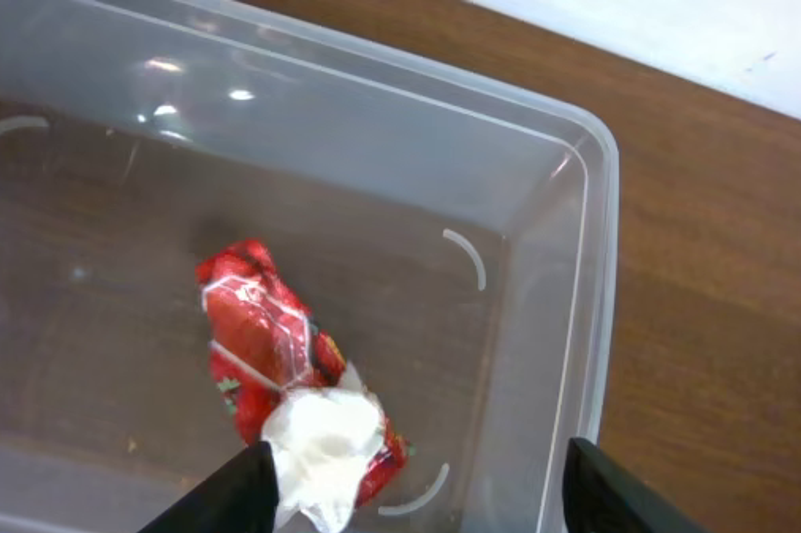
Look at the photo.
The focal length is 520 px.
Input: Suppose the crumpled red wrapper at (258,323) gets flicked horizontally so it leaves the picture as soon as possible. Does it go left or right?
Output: left
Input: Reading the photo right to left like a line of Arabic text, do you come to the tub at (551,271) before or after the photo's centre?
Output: before
